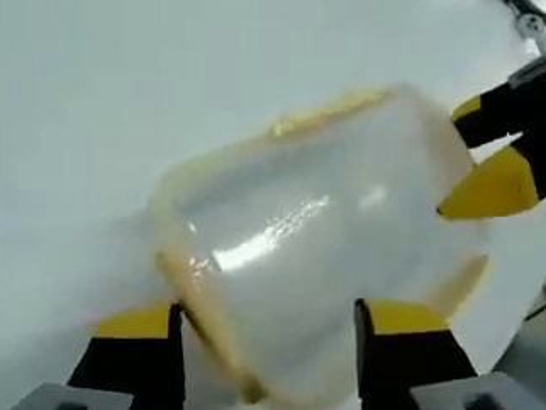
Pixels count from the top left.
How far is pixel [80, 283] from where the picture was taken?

~16.0 centimetres

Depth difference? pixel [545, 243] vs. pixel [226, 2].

~9.8 centimetres

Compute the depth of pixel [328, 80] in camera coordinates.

~26.7 centimetres

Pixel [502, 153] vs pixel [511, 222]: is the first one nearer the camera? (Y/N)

Y

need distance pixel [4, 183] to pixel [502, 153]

~24.9 centimetres

